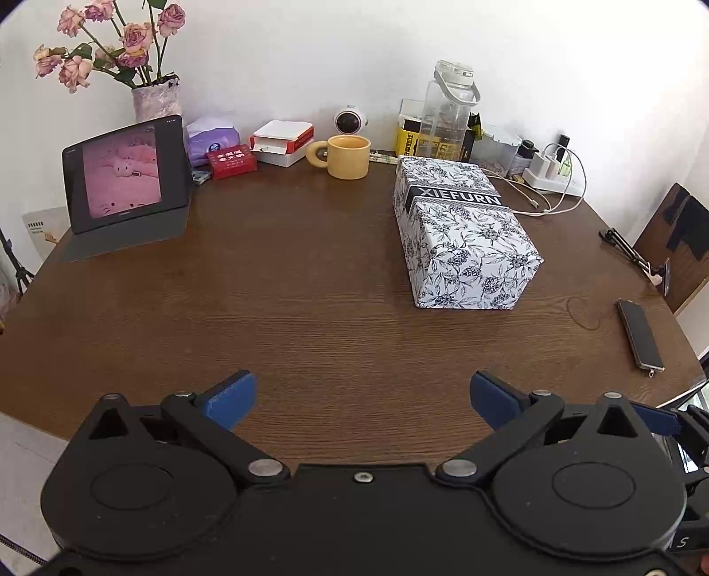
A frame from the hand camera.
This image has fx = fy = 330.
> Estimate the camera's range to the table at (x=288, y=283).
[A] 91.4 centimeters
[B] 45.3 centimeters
B
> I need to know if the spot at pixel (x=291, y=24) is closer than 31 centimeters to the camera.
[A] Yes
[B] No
B
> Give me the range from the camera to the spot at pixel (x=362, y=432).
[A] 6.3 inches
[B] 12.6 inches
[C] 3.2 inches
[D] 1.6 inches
B
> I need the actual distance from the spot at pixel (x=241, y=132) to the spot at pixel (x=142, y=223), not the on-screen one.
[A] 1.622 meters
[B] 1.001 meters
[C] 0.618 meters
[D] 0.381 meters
D
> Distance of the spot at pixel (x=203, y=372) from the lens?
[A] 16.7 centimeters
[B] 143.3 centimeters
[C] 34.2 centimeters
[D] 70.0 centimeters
C
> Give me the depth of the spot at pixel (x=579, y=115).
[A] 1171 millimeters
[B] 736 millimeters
B
